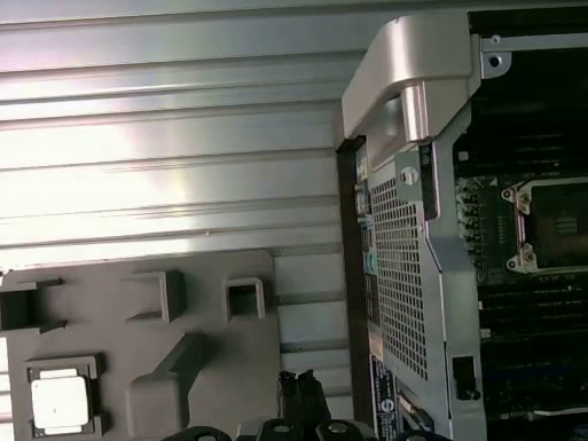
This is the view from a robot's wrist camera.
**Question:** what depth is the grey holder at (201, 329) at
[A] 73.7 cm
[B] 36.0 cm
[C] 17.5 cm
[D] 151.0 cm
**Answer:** [B] 36.0 cm

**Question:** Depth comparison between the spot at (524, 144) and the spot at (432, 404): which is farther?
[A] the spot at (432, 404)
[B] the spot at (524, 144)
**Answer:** [B] the spot at (524, 144)

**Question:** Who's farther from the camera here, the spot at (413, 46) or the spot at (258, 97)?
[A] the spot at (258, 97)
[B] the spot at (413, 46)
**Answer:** [A] the spot at (258, 97)

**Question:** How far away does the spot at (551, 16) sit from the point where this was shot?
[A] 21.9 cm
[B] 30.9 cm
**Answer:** [A] 21.9 cm

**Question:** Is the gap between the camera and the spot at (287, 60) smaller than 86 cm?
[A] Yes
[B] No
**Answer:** [A] Yes

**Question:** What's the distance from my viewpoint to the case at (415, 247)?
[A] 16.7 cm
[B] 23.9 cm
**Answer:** [B] 23.9 cm

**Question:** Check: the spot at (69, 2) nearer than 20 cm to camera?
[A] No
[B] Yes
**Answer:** [A] No

